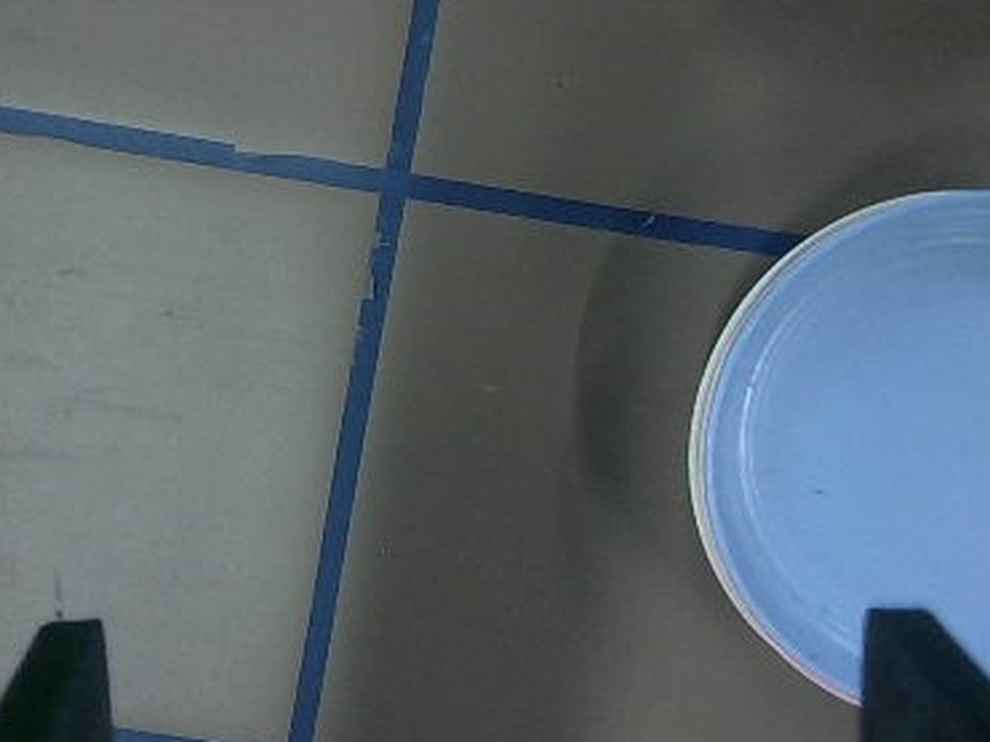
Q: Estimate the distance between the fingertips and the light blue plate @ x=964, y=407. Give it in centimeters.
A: 39.7
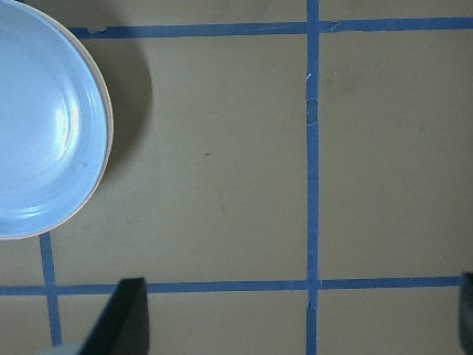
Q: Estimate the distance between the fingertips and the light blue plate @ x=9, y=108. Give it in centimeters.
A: 36.5
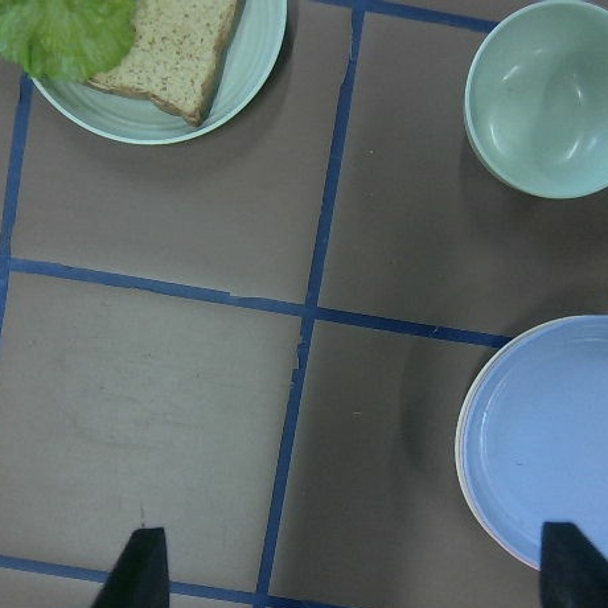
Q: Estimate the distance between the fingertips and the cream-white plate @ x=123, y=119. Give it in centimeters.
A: 39.7
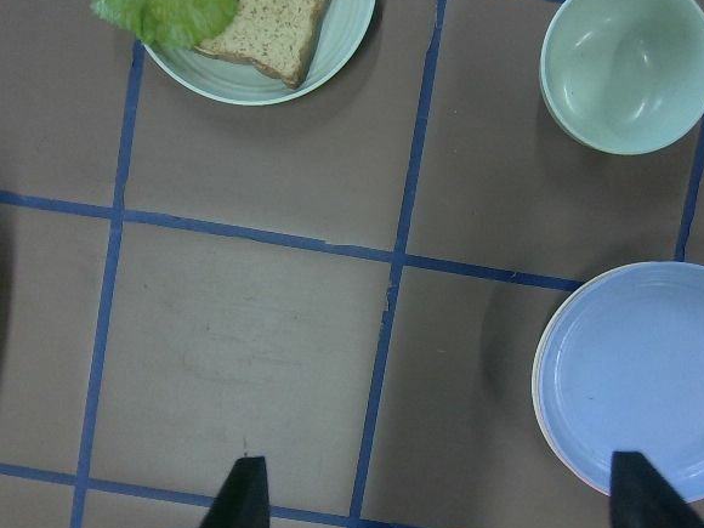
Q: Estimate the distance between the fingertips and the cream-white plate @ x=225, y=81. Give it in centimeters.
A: 39.9
